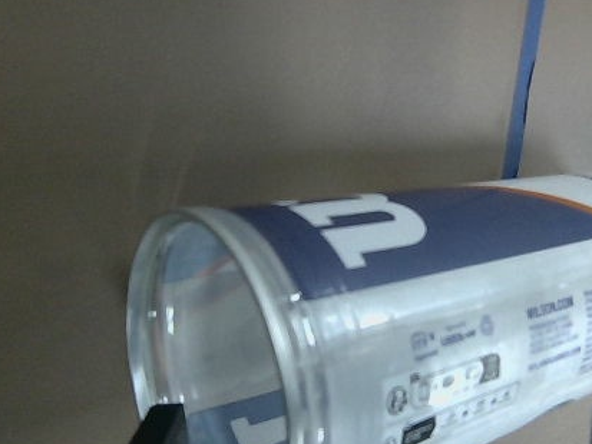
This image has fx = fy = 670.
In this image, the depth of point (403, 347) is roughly 5in.
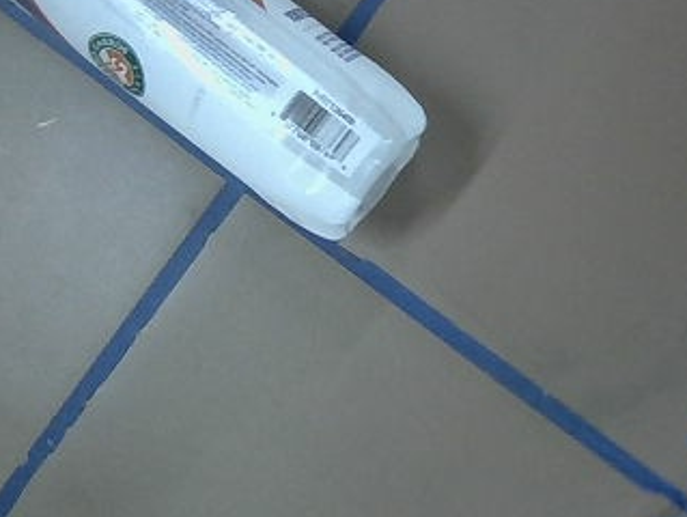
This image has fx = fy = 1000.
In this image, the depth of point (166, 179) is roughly 19in.
